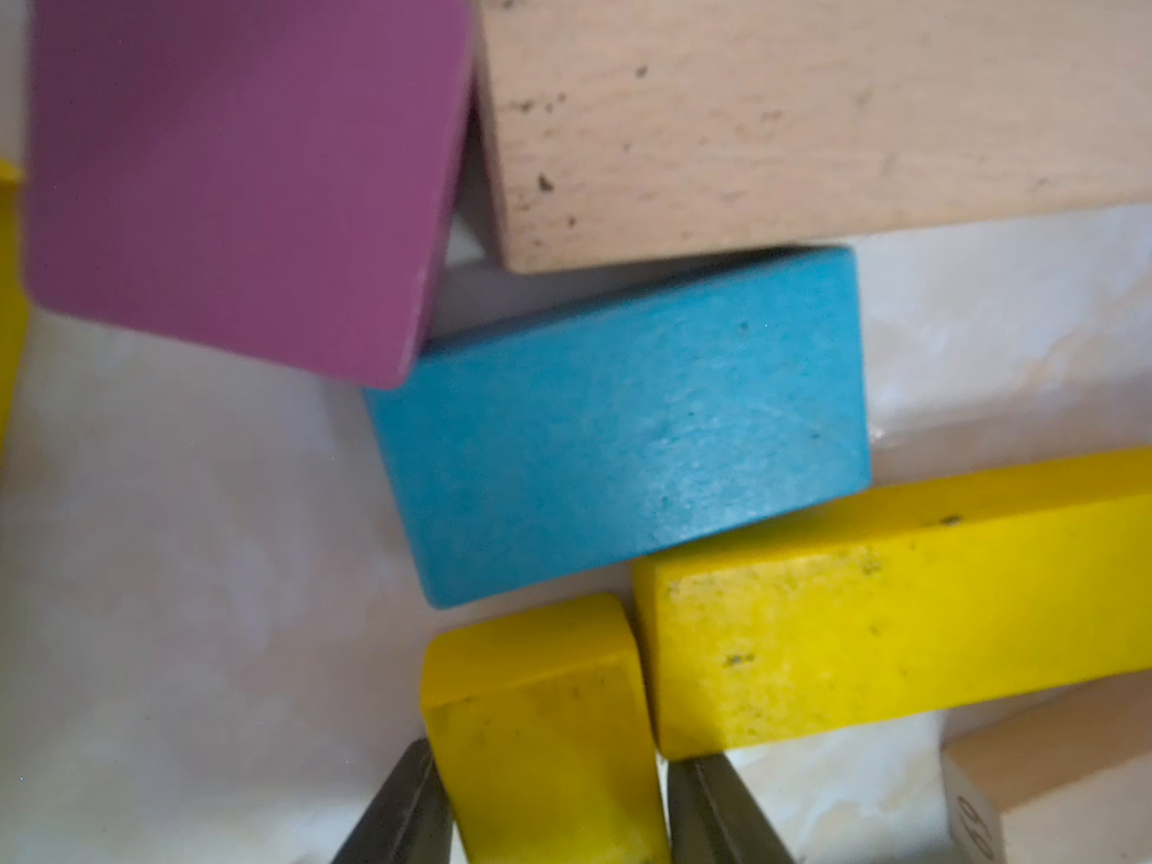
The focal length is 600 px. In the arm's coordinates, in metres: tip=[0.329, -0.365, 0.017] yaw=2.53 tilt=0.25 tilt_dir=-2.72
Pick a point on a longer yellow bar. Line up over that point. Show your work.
Longer yellow bar: pixel (940, 589)
Going straight down, the gripper lands at: (555, 772)
Gap right in the image: about 0.054 m
Gap up in the image: about 0.032 m
Image right, in the arm's axes = (cos(yaw), sin(yaw)) = (cos(2.53), sin(2.53)) = (-0.819, 0.574)
Image up, in the arm's axes = (-sin(yaw), cos(yaw)) = (-0.574, -0.819)
Move = gap right * image right + gap up * image up = 0.054 * (-0.819, 0.574) + 0.032 * (-0.574, -0.819) = (-0.063, 0.005) m
New position = tip + move = (0.329, -0.365) + (-0.063, 0.005) = (0.266, -0.360) m
Distance to move = sqrt((-0.063)^2 + 0.005^2) = 0.063 m
Lined up to begin with (within 0.02 m)? 0.063 >= 0.02, so no
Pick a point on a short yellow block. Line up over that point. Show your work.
Short yellow block: pixel (545, 735)
Going straight down, the gripper lands at: (555, 772)
Gap right in the image: about -0.003 m
Gap up in the image: about 0.016 m
Image right, in the arm's axes = (cos(yaw), sin(yaw)) = (cos(2.53), sin(2.53)) = (-0.819, 0.574)
Image up, in the arm's axes = (-sin(yaw), cos(yaw)) = (-0.574, -0.819)
Move = gap right * image right + gap up * image up = -0.003 * (-0.819, 0.574) + 0.016 * (-0.574, -0.819) = (-0.007, -0.015) m
New position = tip + move = (0.329, -0.365) + (-0.007, -0.015) = (0.322, -0.380) m
Distance to move = sqrt((-0.007)^2 + (-0.015)^2) = 0.017 m
Lined up to begin with (within 0.02 m)? 0.017 < 0.02, so yes
